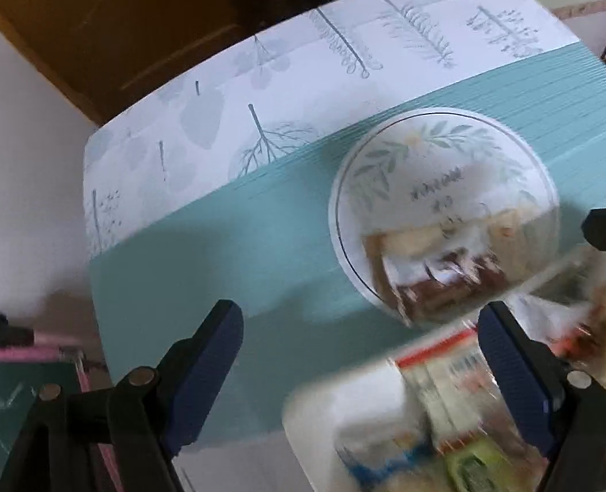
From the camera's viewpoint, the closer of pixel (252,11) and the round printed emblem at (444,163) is the round printed emblem at (444,163).
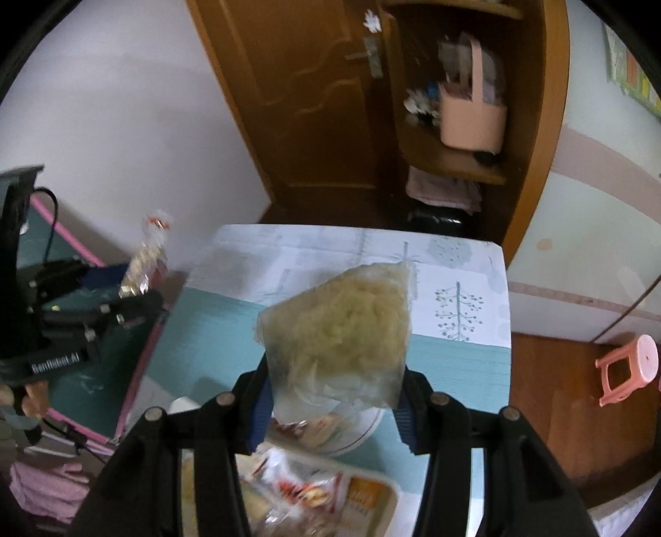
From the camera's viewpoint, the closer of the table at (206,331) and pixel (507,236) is the table at (206,331).
